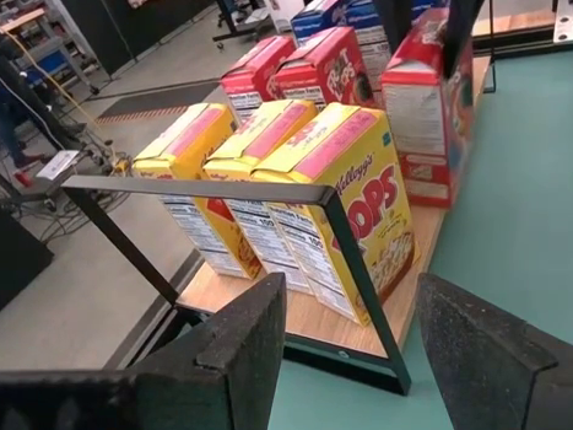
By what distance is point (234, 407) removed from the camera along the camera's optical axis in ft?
0.209

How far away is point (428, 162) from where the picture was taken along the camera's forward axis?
273 mm

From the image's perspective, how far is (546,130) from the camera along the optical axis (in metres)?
0.386

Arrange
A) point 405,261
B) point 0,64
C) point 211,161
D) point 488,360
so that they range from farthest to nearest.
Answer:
point 0,64, point 405,261, point 211,161, point 488,360

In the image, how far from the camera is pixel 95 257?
2.216 m

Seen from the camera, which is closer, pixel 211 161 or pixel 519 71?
pixel 211 161

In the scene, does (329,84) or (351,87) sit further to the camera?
(351,87)

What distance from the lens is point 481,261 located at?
310 mm

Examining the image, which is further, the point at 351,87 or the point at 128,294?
the point at 128,294

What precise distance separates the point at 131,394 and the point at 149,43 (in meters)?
5.983

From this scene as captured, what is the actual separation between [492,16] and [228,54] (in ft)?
12.646

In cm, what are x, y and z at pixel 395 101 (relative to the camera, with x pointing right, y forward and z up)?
(6.9, 24.6, 7.1)

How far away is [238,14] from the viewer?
13.630 ft

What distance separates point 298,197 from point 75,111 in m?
4.329

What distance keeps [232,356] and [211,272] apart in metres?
0.298

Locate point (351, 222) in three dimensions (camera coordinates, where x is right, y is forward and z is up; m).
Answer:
(0.036, 0.217, -0.004)

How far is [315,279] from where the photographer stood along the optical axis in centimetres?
25.2

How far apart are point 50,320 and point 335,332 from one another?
6.823 feet

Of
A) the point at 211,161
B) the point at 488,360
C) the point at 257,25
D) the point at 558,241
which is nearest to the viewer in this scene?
the point at 488,360

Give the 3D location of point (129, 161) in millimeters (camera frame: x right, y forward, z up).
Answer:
(-1136, 2989, 388)

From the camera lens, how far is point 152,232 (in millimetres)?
2180

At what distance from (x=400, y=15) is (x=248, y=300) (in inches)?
9.19

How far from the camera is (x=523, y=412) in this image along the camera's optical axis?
58mm
